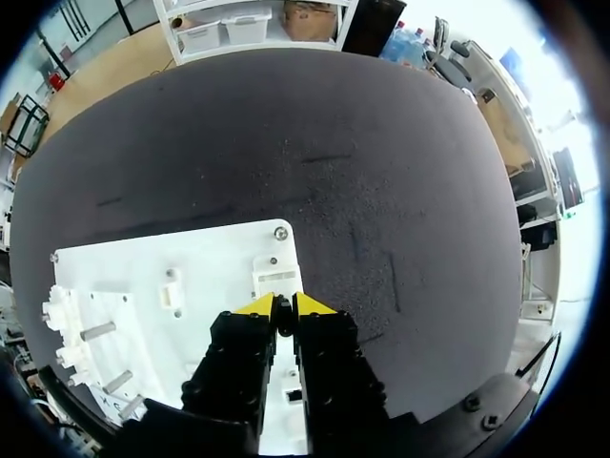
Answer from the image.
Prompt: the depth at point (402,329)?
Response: Around 145 millimeters.

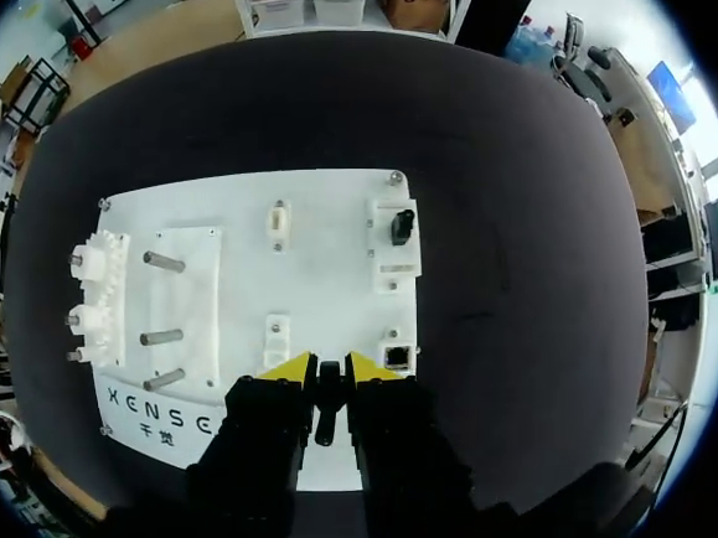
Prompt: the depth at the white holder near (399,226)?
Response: Around 137 millimeters.

